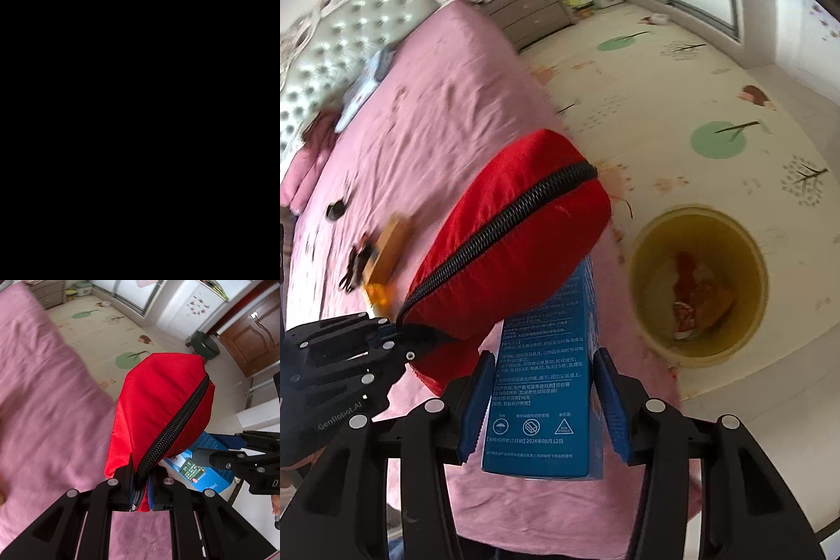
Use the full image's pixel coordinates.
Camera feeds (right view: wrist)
Query: What's the distance to the blue box located at [544, 387] from the camera position? Measure in meters. A rough figure will do.
Result: 0.11
Query: What is the distance between the yellow bin located at [700, 284] and the blue box located at [544, 387], measured point to point? Measure in meters. A rough figure will do.
Result: 0.63
Query: Along the viewing direction, how far away is the black zipper located at [502, 233]? Measure in meters. A rough figure will do.
Result: 0.09
Query: depth of the yellow bin located at [700, 284]
Measure in meters. A rough figure will do.
Result: 0.61
Query: Is the separation between the surface at [539, 354] and the camera under 0.3 m? Answer yes or no.
Result: yes
Query: Say the depth of the surface at [485, 291]. Measure in meters. A rough figure will do.
Result: 0.11
Query: Looking at this photo, what's the depth of the surface at [650, 240]? Measure in meters. A rough figure will do.
Result: 0.49
Query: What distance separates the surface at [527, 133] from the camera? Measure in meters. A rough figure will do.
Result: 0.33
